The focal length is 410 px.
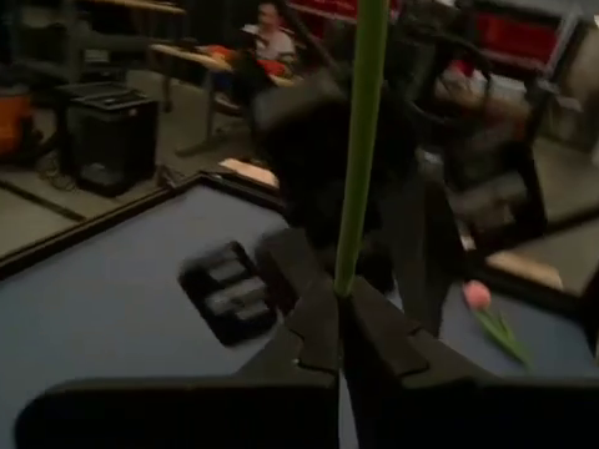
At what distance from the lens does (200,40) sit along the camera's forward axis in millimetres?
3415

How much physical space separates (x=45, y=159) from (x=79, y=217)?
2.738 ft

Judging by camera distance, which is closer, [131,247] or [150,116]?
[131,247]

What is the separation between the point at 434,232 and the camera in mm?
184

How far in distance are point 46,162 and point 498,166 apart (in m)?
3.042

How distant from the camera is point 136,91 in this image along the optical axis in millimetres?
2626

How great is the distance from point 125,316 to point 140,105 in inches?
88.52

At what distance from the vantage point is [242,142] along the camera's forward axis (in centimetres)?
372.4

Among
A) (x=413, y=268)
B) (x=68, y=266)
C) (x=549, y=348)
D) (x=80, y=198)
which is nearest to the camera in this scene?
(x=413, y=268)

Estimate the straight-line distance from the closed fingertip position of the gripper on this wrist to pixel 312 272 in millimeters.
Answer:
77

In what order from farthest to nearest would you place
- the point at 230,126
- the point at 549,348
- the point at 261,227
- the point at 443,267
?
the point at 230,126
the point at 261,227
the point at 549,348
the point at 443,267

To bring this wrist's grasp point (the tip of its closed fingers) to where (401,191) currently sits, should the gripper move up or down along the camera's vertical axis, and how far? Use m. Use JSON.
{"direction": "up", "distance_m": 0.035}

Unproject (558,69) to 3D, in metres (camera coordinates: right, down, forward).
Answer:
(2.390, -1.433, 3.662)

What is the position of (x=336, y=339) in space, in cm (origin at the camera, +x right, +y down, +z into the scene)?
(0.6, 2.0, 7.0)

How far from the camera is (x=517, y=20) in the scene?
3535 millimetres

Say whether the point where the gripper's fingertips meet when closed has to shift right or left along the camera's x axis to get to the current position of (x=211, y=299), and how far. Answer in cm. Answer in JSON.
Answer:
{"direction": "left", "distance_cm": 6.0}

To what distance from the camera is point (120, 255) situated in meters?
0.557

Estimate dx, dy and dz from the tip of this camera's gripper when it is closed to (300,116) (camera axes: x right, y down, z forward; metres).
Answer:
(-0.012, -0.071, 0.082)

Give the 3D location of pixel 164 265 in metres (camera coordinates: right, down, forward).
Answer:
(-0.186, 0.056, 0.557)

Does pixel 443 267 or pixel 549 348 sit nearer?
pixel 443 267

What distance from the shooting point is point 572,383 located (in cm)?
3.4

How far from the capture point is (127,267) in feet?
1.758

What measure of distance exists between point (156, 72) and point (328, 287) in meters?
5.087

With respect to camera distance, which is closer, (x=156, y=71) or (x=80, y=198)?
(x=80, y=198)

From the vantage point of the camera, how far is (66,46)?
317.9 cm

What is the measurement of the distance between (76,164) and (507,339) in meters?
2.572

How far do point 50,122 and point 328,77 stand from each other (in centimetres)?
334.7
